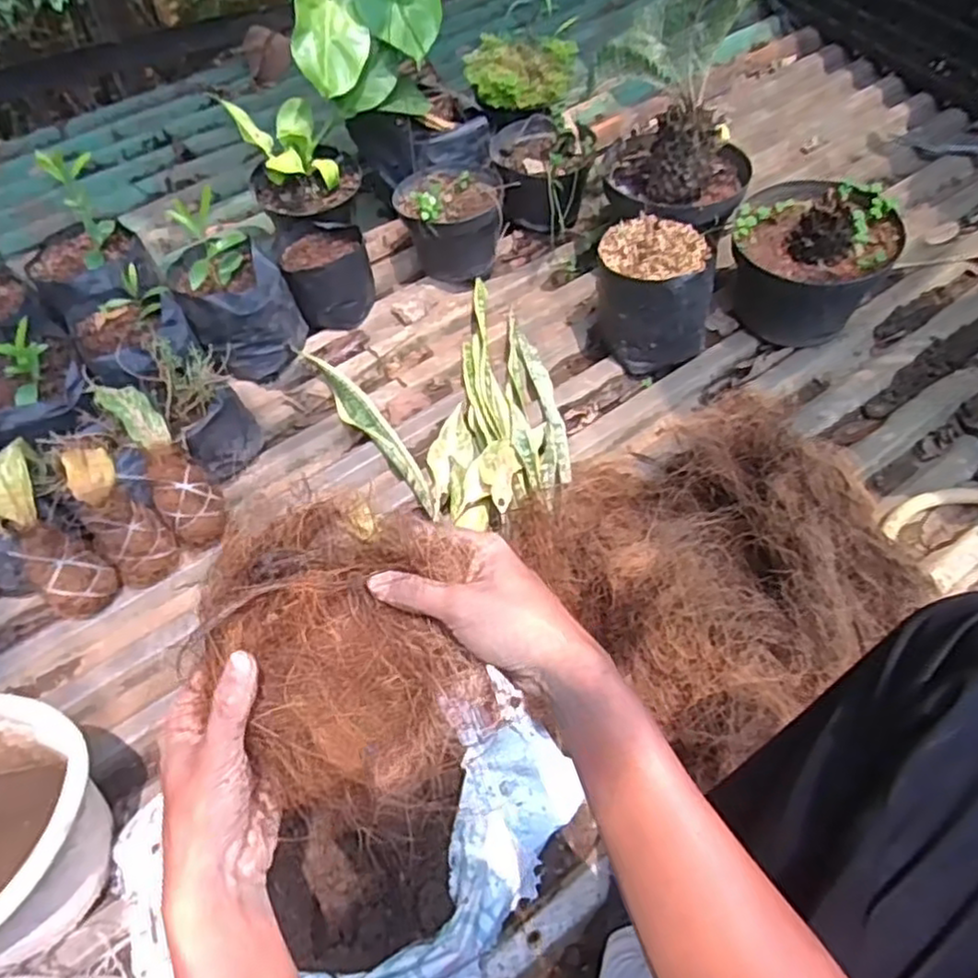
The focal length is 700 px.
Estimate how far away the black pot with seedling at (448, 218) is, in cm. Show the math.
Edge pixels: (447, 167), (447, 284)
True size ≈ 19.1 cm
Apparent size = 284 − 167 = 117 px
Distance from the camera = focal length × true size / apparent size = 700 × 19.1 / 117 = 114.3 cm
